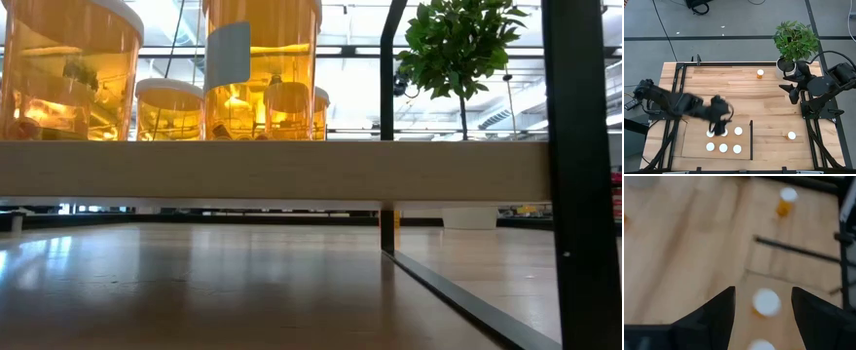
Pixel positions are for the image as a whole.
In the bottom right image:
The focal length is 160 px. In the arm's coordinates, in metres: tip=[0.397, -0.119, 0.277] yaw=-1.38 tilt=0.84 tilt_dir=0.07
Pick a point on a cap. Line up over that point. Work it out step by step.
Cap: at (766, 302)
Going straight down, the gripper lands at: (741, 332)
Offset right in the picture ≈ 0.038 m
Offset up in the picture ≈ 0.043 m
Picture right, in the arm's axes = (cos(yaw), sin(yaw)) = (cos(-1.38), sin(-1.38)) = (0.190, -0.982)
Picture up, in the arm's axes = (-sin(yaw), cos(yaw)) = (0.982, 0.190)
Move = offset right × picture right + offset up × picture up = 0.038 × (0.190, -0.982) + 0.043 × (0.982, 0.190) = (0.049, -0.029) m
Goal = tip + move = (0.397, -0.119) + (0.049, -0.029) = (0.446, -0.148) m
Distance to move = √(0.049² + (-0.029)²) = 0.057 m
Lined up already (within 0.02 m)? 0.057 ≥ 0.02, so no
